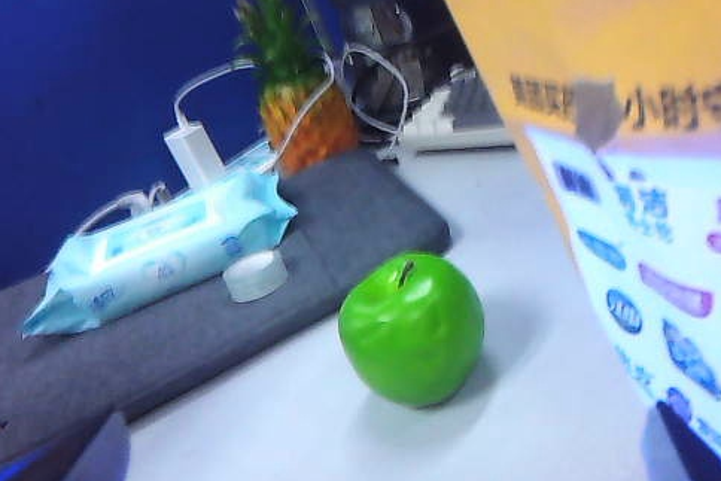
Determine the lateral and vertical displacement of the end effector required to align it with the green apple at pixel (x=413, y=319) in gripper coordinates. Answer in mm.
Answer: Left by 14mm, down by 181mm.
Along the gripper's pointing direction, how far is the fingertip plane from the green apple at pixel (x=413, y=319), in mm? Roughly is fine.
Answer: Approximately 195mm.
